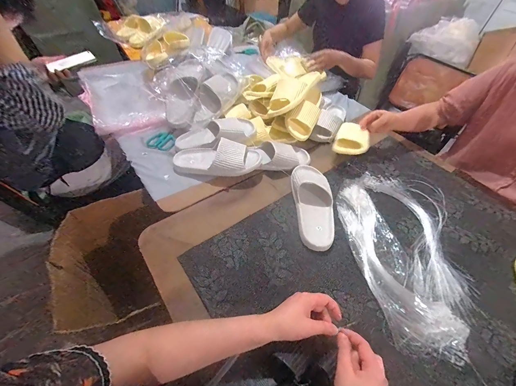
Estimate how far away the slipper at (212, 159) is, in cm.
71.4
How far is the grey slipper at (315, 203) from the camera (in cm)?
64.9
